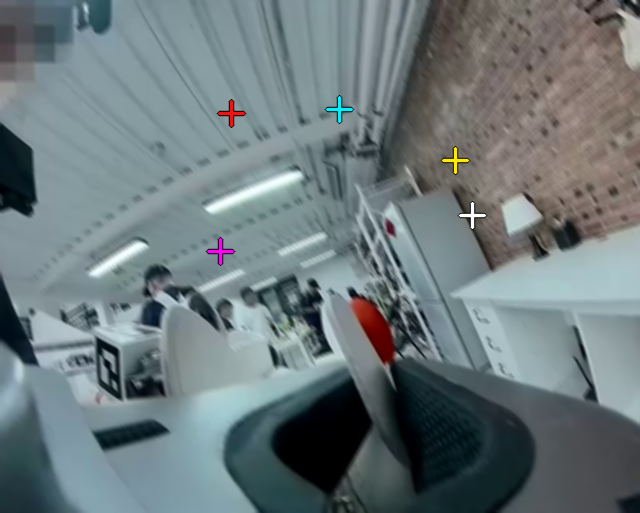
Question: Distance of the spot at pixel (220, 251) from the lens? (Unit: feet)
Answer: 15.8ft

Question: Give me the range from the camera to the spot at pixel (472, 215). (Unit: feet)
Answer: 5.4ft

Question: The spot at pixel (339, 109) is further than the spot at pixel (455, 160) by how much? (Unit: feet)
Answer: 2.7ft

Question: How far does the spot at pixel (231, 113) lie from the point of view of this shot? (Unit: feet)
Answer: 6.8ft

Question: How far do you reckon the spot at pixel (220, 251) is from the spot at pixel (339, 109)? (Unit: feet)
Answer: 11.8ft

